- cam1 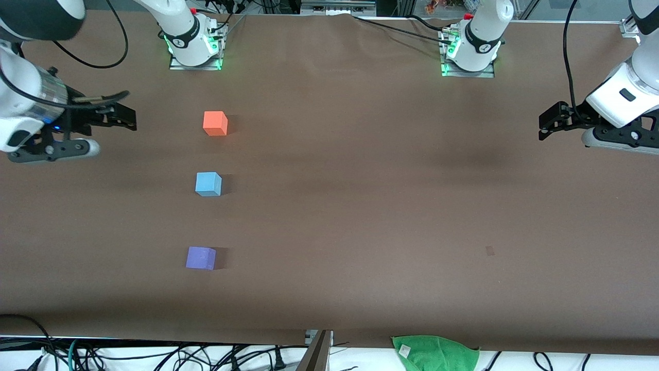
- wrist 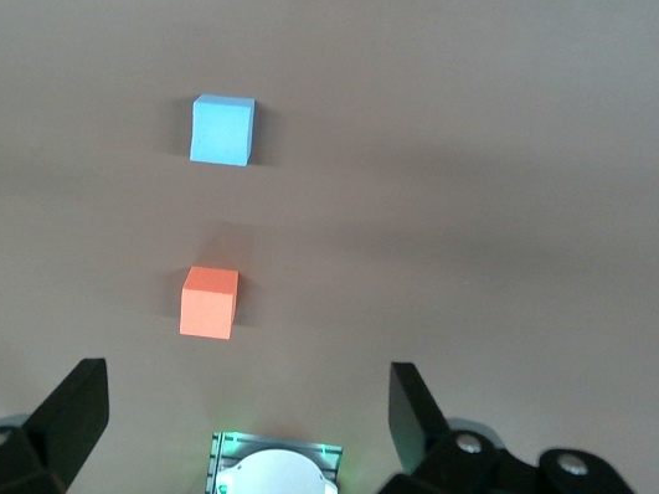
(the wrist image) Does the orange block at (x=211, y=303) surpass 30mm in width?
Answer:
yes
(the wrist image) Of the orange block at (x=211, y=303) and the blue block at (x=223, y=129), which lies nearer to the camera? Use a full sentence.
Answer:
Between the blue block at (x=223, y=129) and the orange block at (x=211, y=303), the nearer to the camera turns out to be the blue block.
